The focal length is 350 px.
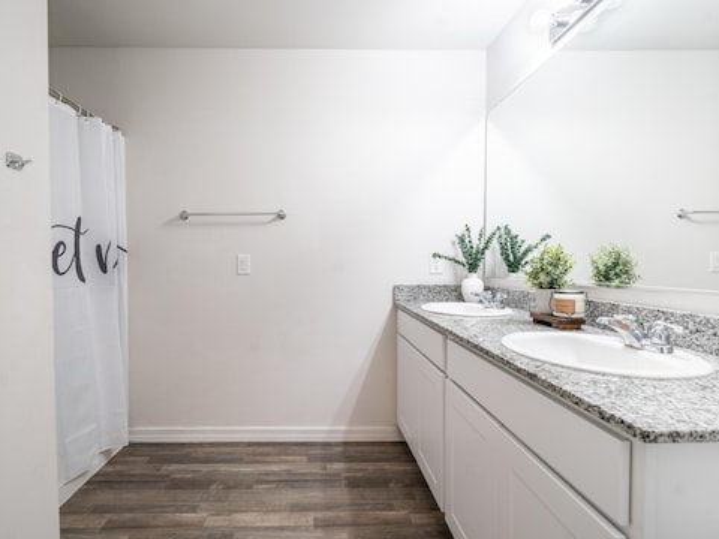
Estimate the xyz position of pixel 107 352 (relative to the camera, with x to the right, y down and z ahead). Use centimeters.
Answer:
(-131, 43, 172)

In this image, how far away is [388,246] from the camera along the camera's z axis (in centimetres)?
210

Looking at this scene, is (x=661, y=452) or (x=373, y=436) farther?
(x=373, y=436)

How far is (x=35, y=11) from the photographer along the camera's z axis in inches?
37.9

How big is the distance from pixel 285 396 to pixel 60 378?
109 cm

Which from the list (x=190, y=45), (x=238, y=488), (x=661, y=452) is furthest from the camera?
(x=190, y=45)

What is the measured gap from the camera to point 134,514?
4.58ft

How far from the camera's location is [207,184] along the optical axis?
1.99 metres

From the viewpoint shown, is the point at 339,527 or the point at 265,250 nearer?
the point at 339,527

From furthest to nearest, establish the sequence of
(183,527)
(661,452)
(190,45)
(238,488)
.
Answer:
(190,45) > (238,488) > (183,527) > (661,452)

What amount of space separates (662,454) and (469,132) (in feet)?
6.33

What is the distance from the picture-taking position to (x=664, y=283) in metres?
1.14

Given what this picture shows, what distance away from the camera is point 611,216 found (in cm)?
132

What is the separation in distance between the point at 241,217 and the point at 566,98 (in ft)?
5.48

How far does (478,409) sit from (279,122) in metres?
1.79

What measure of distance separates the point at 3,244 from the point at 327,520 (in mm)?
1460

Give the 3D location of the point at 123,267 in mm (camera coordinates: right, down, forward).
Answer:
(-1343, -12, 1889)

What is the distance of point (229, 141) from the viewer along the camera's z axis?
1.99 metres

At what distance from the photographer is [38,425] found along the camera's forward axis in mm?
970

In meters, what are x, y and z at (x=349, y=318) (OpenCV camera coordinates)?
(-0.07, 0.29, 2.09)

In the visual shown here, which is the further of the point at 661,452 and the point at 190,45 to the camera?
the point at 190,45

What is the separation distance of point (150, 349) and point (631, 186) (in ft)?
7.72

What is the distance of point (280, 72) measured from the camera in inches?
79.3
